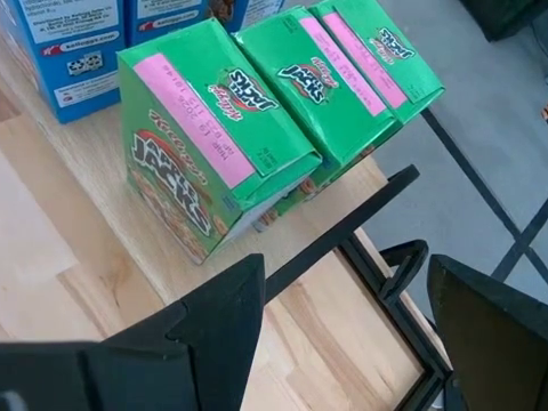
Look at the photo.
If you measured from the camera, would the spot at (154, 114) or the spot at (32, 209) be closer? I'd say the spot at (154, 114).
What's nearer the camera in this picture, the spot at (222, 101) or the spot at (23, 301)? Looks like the spot at (222, 101).
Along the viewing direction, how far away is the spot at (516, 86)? The depth is 2151 millimetres.
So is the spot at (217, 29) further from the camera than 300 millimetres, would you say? No
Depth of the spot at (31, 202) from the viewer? 359 millimetres or so.
